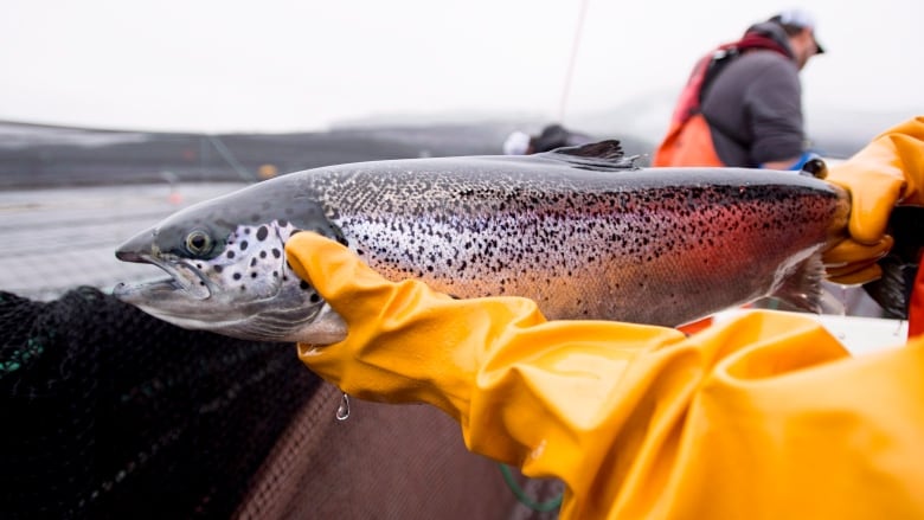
What depth would a depth sensor at the camera report for the person in background at (745, 101)? Roughly is fine. Answer: 233 centimetres.
What's the range from the camera to the dark cap at (799, 23)? Roughly is fine. Answer: 254 centimetres.
Pick the farther one: the point at (812, 338) or the point at (377, 231). Answer: The point at (377, 231).
How far apart are the person in background at (745, 101) and the point at (232, 218) in real space, point to point? Roughly is fine. Answer: 199 centimetres.
